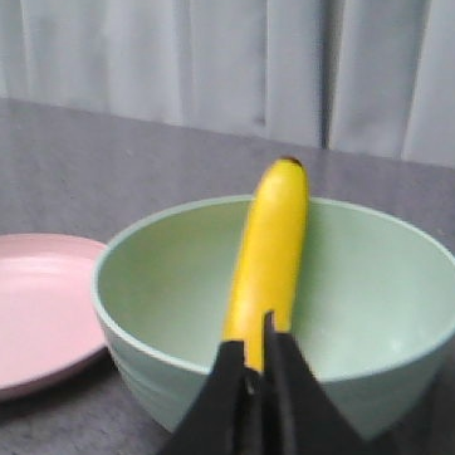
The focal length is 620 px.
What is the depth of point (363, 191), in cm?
69.6
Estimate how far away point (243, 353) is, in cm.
10.6
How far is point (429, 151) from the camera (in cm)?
78.4
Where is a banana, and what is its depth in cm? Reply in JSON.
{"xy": [267, 268], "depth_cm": 37.6}
